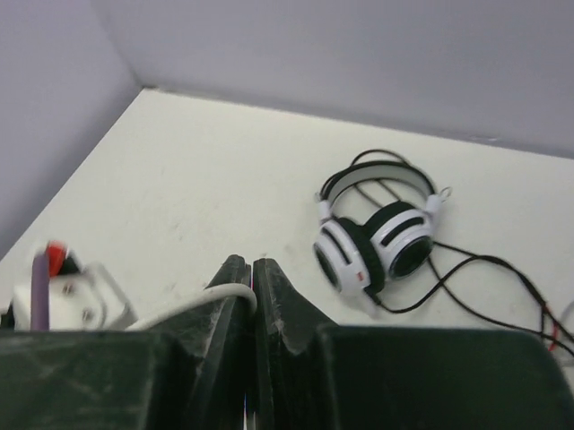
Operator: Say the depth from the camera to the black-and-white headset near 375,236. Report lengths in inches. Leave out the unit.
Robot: 17.5
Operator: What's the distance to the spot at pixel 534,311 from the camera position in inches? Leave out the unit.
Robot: 18.1
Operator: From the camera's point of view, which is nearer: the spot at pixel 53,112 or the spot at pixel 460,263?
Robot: spot at pixel 460,263
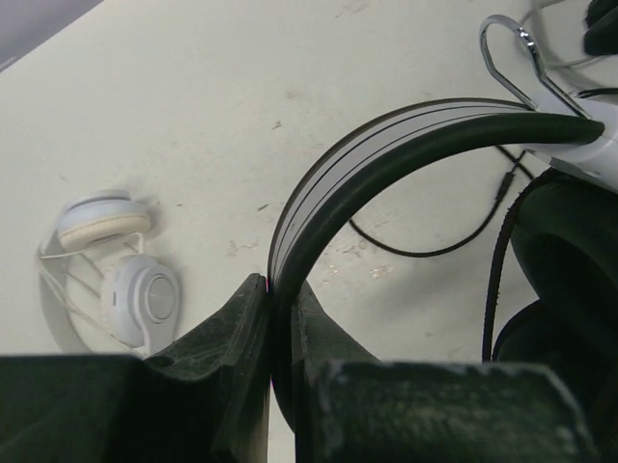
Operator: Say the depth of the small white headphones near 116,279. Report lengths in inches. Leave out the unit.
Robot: 15.2
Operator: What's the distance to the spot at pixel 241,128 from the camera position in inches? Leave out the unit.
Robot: 18.4
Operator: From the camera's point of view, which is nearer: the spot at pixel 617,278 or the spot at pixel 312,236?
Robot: spot at pixel 312,236
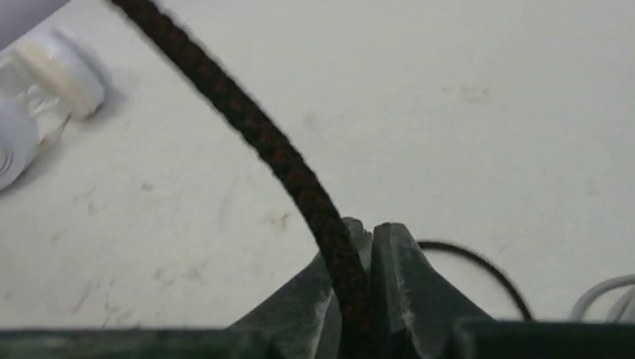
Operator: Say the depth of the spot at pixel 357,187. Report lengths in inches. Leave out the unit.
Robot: 14.2
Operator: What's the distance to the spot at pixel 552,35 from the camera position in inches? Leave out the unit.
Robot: 15.9
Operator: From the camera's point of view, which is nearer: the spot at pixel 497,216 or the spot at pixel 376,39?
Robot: spot at pixel 497,216
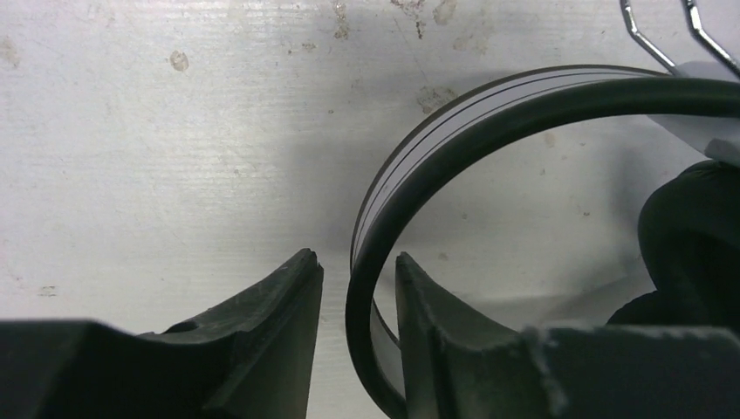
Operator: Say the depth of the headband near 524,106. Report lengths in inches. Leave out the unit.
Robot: 3.3
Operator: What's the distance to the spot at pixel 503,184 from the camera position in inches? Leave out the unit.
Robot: 6.7
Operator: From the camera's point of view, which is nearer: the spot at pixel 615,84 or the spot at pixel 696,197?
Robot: spot at pixel 615,84
